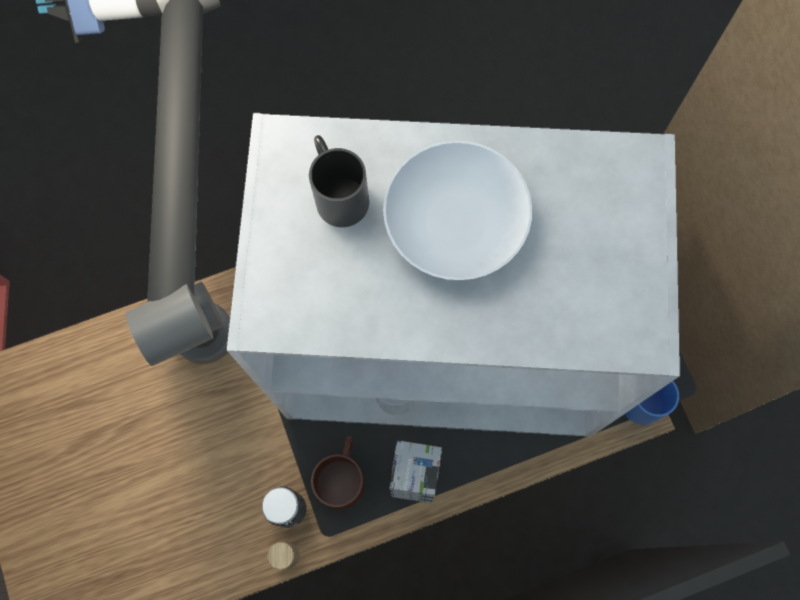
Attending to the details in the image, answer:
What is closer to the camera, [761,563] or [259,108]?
[761,563]

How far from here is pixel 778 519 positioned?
2.302m

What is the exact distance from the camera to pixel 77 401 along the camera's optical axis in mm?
1632

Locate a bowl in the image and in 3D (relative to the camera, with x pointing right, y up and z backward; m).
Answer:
(457,210), at (0.070, 0.108, -1.127)

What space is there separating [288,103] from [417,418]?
1316 mm

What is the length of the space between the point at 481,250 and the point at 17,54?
207.2cm

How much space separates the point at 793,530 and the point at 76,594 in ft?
5.532

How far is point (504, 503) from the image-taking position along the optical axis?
231.9 centimetres

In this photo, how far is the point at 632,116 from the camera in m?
2.600

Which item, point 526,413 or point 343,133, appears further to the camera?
point 526,413

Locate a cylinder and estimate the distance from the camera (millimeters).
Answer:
(283, 555), 1473 millimeters

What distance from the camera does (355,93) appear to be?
8.625ft

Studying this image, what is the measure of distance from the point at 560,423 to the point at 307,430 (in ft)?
1.433

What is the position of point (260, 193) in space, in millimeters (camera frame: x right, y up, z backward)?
(-171, 131, -1140)

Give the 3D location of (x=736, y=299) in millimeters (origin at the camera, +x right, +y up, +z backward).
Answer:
(671, 1, -1853)

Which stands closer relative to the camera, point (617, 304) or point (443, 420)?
point (617, 304)

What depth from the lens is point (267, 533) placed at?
61.71 inches

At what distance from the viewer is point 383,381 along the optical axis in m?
1.349

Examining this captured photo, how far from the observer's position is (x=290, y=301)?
1.103 metres
